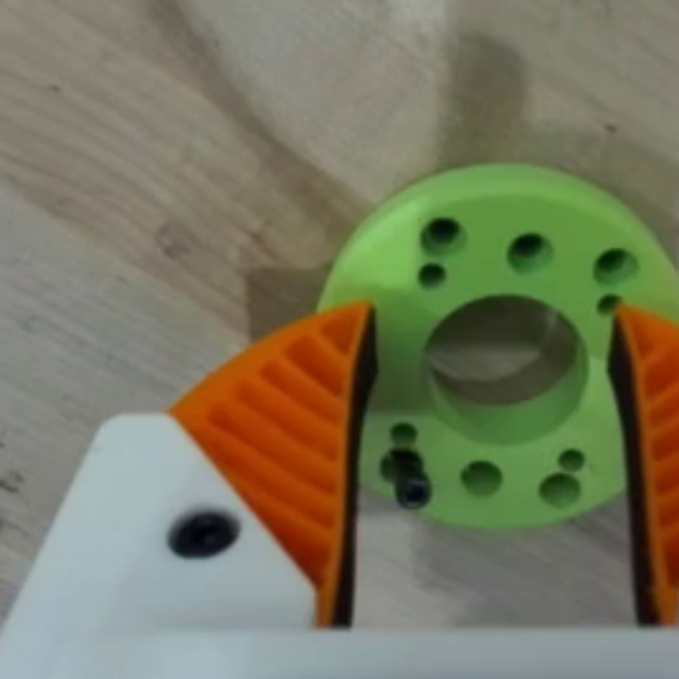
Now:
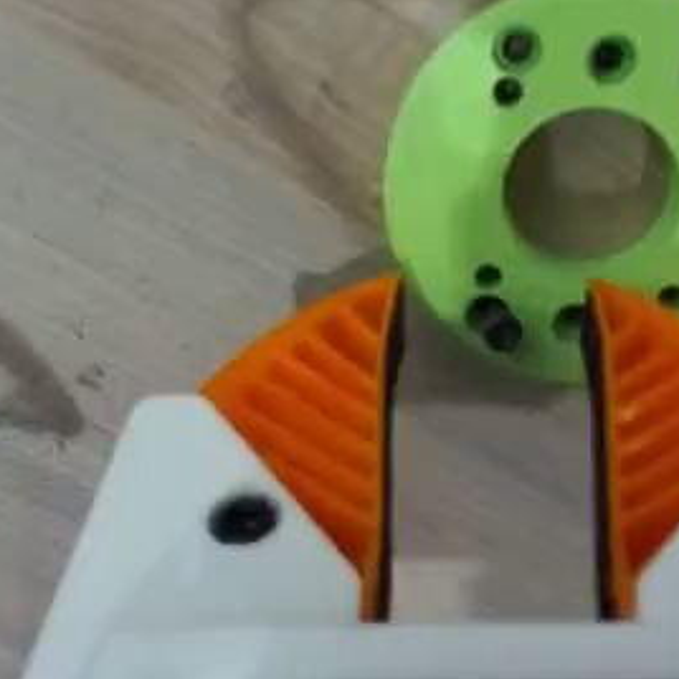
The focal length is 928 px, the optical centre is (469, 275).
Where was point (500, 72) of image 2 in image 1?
[426, 257]
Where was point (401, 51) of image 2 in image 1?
[334, 212]
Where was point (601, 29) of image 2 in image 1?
[522, 226]
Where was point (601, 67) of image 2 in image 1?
[520, 258]
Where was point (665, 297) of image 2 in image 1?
[563, 459]
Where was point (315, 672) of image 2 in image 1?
on the gripper
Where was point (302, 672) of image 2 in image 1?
on the gripper
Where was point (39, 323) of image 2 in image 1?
out of view
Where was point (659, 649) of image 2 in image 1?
on the gripper
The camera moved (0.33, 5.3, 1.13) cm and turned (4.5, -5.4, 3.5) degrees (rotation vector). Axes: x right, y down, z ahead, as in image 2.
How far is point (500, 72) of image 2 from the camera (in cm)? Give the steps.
In image 1: (426, 257)
Lens distortion: small
Corrected for the turn = (426, 257) rotated by (-4.5, 5.4, -3.5) degrees = (515, 330)
Disparity in y = 330 - 72 = 258 px
Pixels from centre = 330 - 275 = 55 px
Depth = (focal length * move down - pixels from centre * move ahead) / disparity = (928 * 5.3 - 55 * 1.13) / 258 = (4918.4 - 62.15) / 258 = 4856.25 / 258 = 18.8 cm
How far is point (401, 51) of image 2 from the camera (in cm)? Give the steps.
In image 1: (334, 212)
Lens distortion: small
Corrected for the turn = (334, 212) rotated by (-4.5, 5.4, -3.5) degrees = (421, 291)
Disparity in y = 291 - 51 = 240 px
Pixels from centre = 291 - 275 = 16 px
Depth = (focal length * move down - pixels from centre * move ahead) / disparity = (928 * 5.3 - 16 * 1.13) / 240 = (4918.4 - 18.08) / 240 = 4900.32 / 240 = 20.4 cm
